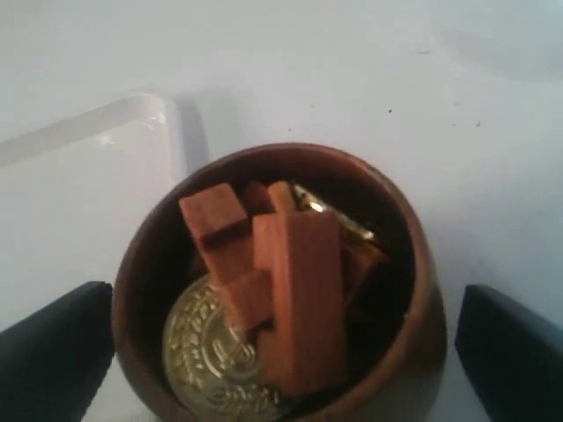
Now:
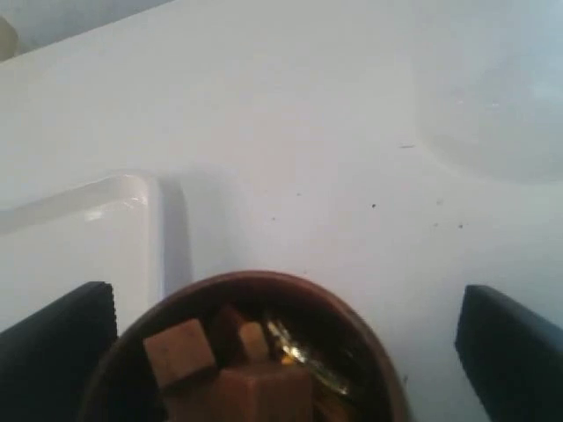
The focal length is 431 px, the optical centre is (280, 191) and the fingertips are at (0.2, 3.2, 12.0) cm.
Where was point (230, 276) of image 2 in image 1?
[255, 150]
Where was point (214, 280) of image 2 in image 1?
[239, 153]
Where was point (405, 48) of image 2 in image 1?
out of view
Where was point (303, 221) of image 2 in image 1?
[320, 130]
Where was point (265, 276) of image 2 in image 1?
[289, 147]
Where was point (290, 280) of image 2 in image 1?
[314, 150]
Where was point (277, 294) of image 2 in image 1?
[301, 163]
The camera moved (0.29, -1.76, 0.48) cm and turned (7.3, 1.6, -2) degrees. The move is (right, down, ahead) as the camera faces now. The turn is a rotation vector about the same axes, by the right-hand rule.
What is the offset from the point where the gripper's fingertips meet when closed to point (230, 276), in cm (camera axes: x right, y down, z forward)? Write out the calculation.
In image 1: (255, 150)
Lens distortion: small
With the camera's turn undone = (255, 150) rotated by (-7.3, -1.6, 2) degrees = (244, 204)
Parallax in y = 204 − 276 = -72 px
Pixels from centre = 204 − 191 = 13 px
Depth = (focal length × move down − pixels from centre × move ahead) / parallax = (431 × (-1.76) − 13 × 0.48) / (-72) = (-758.56 − 6.24) / (-72) = -764.8 / (-72) = 10.6 cm
Right of the camera = (x − centre x) × depth / focal length = (230 − 280) × 10.6 / 431 = -1.2 cm
Down from the camera = (y − centre y) × depth / focal length = (276 − 191) × 10.6 / 431 = 2.1 cm
From the fingertips = (right, down, depth) − fingertips = (-1.2, 2.1, 10.6) − (0.2, 3.2, 12.0) = (-1.4, -1.1, -1.4) cm
Is that point where the fingertips would close? maybe
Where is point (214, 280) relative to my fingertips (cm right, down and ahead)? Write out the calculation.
In image 1: (239, 153)
Lens distortion: small
With the camera's turn undone = (239, 153) rotated by (-7.3, -1.6, 2) degrees = (227, 206)
Parallax in y = 206 − 280 = -74 px
Pixels from centre = 206 − 191 = 15 px
Depth = (focal length × move down − pixels from centre × move ahead) / parallax = (431 × (-1.76) − 15 × 0.48) / (-74) = (-758.56 − 7.2) / (-74) = -765.76 / (-74) = 10.3 cm
Right of the camera = (x − centre x) × depth / focal length = (214 − 280) × 10.3 / 431 = -1.6 cm
Down from the camera = (y − centre y) × depth / focal length = (280 − 191) × 10.3 / 431 = 2.1 cm
From the fingertips = (right, down, depth) − fingertips = (-1.6, 2.1, 10.3) − (0.2, 3.2, 12.0) = (-1.8, -1.1, -1.7) cm
Is that point where the fingertips would close? maybe
